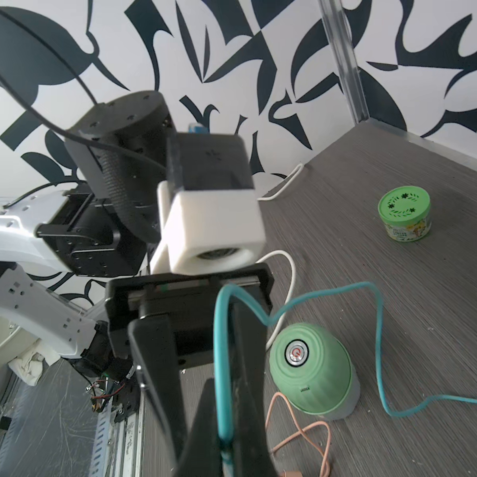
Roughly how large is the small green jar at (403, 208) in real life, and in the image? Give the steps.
Real size: about 8.1 cm
Opposite edges: (403, 186), (405, 241)
Size in pixels = sqrt((405 - 403)^2 + (241 - 186)^2) = 55 px
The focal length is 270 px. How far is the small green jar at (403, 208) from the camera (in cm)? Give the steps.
Depth = focal length * real size / size in pixels = 270 * 8.1 / 55 = 39.8 cm
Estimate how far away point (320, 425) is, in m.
0.341
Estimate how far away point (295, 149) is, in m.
0.736
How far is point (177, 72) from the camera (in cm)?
58.7
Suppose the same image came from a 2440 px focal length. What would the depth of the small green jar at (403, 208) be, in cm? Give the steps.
Depth = focal length * real size / size in pixels = 2440 * 8.1 / 55 = 359.3 cm
